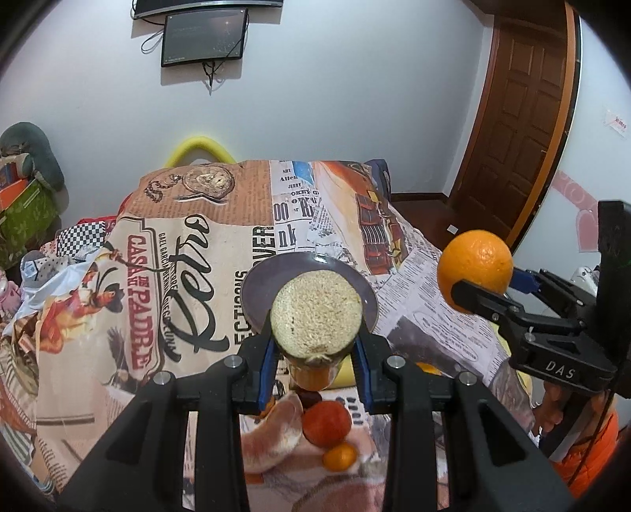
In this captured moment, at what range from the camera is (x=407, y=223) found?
1.857ft

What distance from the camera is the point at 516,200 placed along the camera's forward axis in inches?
54.30

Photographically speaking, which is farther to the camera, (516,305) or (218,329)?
(218,329)

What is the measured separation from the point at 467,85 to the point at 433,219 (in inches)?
49.17

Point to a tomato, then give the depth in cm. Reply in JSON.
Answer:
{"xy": [326, 422], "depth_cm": 18.3}

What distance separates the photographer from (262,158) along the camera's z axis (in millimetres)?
1265

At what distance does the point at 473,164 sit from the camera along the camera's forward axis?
5.530ft

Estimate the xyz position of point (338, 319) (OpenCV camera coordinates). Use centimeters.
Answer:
(0.8, 2.5, 9.2)

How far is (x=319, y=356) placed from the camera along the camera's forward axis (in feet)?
0.275

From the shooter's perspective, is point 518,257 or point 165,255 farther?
point 518,257

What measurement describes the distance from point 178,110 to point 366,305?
4.013 feet

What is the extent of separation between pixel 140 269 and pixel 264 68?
1136 mm

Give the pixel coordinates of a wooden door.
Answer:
(525,106)

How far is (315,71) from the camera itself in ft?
3.383

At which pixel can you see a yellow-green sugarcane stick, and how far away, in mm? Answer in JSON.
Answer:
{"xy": [316, 313], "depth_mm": 93}

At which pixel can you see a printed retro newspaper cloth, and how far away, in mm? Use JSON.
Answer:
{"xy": [189, 252], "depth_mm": 350}

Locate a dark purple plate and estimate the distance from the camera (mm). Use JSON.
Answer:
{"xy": [256, 292], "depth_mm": 325}

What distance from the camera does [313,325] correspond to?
0.297ft

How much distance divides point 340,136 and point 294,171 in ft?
3.081

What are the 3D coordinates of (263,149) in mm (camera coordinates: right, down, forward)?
(-295, -583, 1238)

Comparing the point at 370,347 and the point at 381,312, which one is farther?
the point at 381,312

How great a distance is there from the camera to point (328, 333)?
0.089 m
